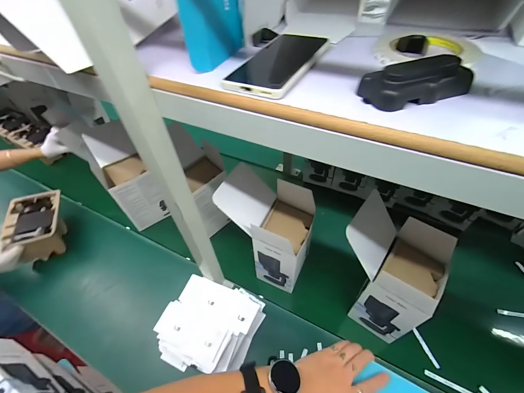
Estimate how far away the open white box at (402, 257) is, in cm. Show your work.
Edge pixels: (420, 221), (359, 324)
True span ≈ 27.7 cm
Span in the image = √((420 − 359)² + (324 − 221)²) = 120 px
Focal length ≈ 250 px
Depth = focal length × true span / span in the image = 250 × 27.7 / 120 = 57.7 cm
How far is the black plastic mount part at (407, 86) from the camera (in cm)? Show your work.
Edge pixels: (357, 95), (472, 71)
True span ≈ 11.3 cm
Span in the image = √((472 − 357)² + (95 − 71)²) = 117 px
Depth = focal length × true span / span in the image = 250 × 11.3 / 117 = 24.1 cm
